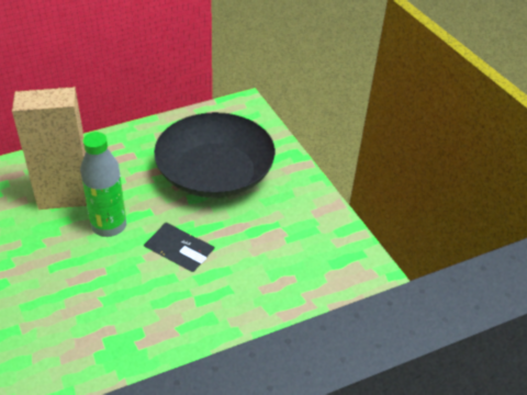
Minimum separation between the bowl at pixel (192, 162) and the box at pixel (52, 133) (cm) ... 9.6 centimeters
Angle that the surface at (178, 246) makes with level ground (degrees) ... 0°
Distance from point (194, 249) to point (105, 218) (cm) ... 12.8 centimeters
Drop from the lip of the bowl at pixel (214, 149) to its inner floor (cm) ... 3.9 centimeters
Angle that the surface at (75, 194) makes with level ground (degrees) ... 90°
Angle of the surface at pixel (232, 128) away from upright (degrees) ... 39°
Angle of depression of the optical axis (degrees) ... 45°
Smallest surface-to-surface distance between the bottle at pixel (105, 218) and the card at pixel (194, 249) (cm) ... 3.9 centimeters
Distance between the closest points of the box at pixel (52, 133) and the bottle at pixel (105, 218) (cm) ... 2.1 centimeters
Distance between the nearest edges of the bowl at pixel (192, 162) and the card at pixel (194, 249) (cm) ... 5.0 centimeters
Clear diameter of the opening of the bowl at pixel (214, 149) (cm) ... 17.7 centimeters
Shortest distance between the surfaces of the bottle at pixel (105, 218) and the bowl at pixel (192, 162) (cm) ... 6.9 centimeters
